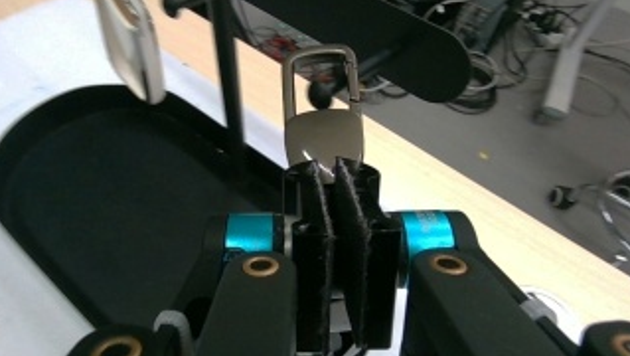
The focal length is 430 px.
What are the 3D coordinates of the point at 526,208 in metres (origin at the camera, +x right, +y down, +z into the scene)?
(0.548, 0.080, 1.160)

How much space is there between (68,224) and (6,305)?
6.2 cm

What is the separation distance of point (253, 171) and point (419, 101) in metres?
1.150

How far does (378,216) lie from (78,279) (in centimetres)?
24.9

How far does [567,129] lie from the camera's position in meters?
1.372

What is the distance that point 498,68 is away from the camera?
153.0 cm

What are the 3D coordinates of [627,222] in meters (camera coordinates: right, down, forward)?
(0.752, 0.108, 1.093)

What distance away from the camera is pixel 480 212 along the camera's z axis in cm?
35.8

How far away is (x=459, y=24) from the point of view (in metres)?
1.516

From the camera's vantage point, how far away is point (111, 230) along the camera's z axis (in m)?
0.286

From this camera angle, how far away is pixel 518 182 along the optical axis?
1214 millimetres

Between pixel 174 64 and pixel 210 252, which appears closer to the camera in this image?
pixel 210 252

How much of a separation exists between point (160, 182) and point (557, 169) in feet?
4.072

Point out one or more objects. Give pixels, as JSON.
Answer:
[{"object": "small metal tag", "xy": [324, 131]}, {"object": "crossbar", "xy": [395, 34]}]

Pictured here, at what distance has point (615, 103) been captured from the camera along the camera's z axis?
147.3 cm

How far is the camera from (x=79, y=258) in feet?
0.890

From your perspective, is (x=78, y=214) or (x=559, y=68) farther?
(x=559, y=68)

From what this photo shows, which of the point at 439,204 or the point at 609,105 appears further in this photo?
the point at 609,105
